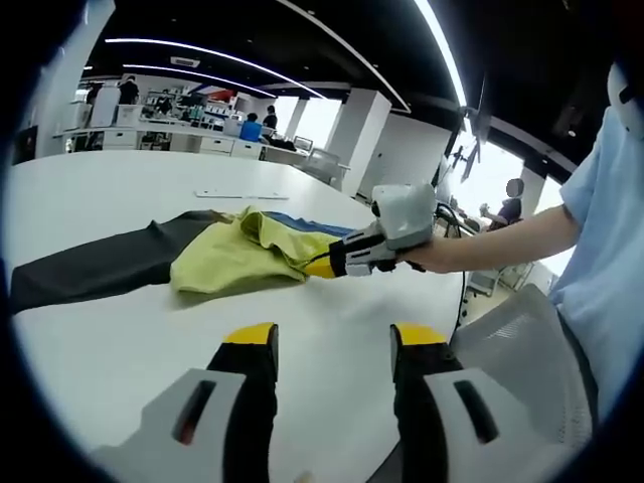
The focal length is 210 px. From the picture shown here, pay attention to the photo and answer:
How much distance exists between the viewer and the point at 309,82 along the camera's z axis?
4.393 m

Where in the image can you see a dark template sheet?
(91, 264)

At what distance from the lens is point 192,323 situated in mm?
171

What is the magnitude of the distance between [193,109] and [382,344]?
643.0 cm

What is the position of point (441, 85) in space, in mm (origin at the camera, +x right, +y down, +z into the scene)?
(1836, -2542, 2522)

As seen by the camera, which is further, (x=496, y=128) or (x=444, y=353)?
(x=496, y=128)

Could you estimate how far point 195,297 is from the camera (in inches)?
7.87

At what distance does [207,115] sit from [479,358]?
6.473 m

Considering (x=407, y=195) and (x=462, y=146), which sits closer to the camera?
(x=407, y=195)

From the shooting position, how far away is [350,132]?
4.056m

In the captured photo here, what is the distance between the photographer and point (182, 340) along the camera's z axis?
0.149 m

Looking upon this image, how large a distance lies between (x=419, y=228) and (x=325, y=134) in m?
5.584

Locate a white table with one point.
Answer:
(121,342)

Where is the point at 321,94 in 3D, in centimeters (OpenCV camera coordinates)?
(-28.3, -395.3, 492.8)

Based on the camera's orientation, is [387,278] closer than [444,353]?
No

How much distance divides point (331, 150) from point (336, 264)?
453.6cm

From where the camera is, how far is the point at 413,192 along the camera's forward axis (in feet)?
0.746

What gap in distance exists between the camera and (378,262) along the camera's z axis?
26.8 cm

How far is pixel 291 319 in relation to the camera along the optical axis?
0.236m
